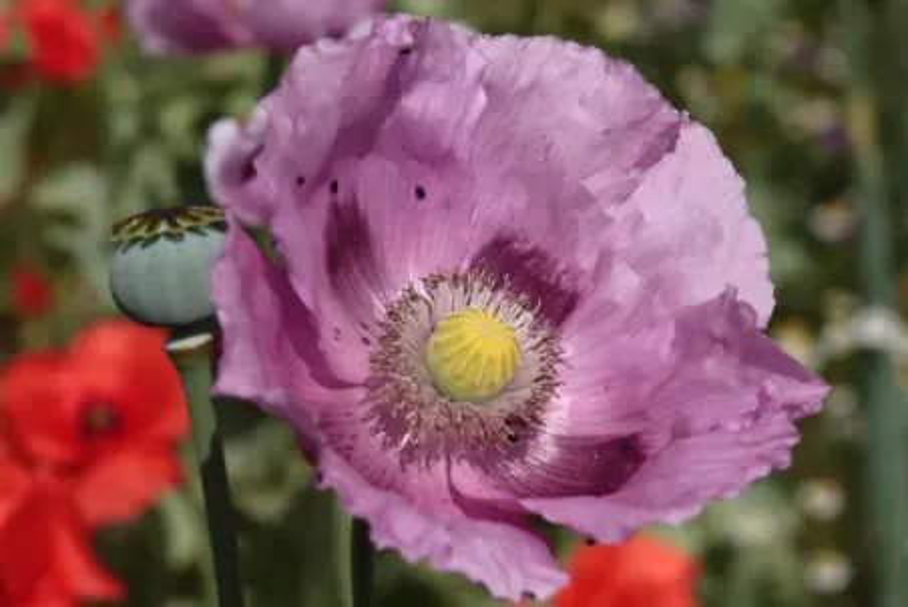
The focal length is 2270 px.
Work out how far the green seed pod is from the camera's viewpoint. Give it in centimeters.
about 35.0 centimeters

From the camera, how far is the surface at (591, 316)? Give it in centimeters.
about 39.3 centimeters

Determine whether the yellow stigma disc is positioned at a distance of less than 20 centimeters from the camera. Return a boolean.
false

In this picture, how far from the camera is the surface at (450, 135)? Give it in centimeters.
about 37.9 centimeters

